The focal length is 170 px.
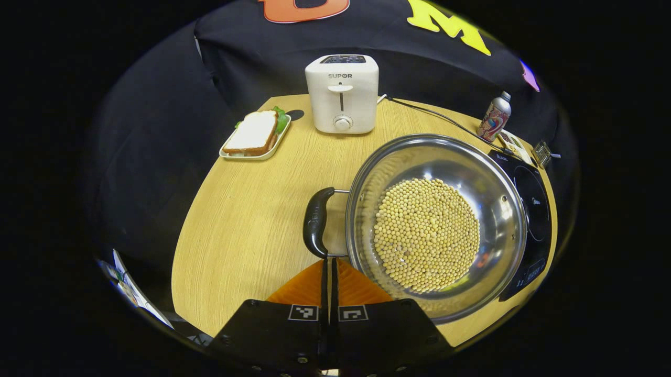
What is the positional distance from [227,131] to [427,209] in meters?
0.701

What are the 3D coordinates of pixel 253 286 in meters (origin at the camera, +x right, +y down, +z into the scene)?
(-0.108, 0.144, 0.169)

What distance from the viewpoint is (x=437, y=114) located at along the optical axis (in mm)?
351

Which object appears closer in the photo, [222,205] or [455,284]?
[455,284]

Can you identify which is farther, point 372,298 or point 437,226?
point 437,226

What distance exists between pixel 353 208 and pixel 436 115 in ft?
1.327

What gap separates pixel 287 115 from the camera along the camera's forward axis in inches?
12.91

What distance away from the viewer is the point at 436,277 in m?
0.158

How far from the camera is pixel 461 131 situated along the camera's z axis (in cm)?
31.2

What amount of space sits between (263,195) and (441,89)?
0.570m

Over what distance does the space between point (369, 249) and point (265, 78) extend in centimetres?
59.6

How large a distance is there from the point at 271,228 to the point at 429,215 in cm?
22.2

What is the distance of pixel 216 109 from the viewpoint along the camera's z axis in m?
0.433

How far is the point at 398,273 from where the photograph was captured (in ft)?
0.557

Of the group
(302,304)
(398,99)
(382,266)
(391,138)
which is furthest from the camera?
(398,99)

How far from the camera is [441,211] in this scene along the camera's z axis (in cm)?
20.9

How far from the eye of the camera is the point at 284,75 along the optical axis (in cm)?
38.6

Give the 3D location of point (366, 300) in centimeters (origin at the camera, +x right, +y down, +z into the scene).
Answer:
(1.8, 7.2, 7.6)

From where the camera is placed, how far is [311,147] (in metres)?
0.294

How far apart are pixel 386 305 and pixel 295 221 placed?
6.91 inches

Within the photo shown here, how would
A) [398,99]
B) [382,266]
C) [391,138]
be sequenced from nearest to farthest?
[382,266] → [391,138] → [398,99]

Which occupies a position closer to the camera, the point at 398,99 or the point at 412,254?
the point at 412,254

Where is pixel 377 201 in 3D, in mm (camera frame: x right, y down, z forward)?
(57, 16, 218)
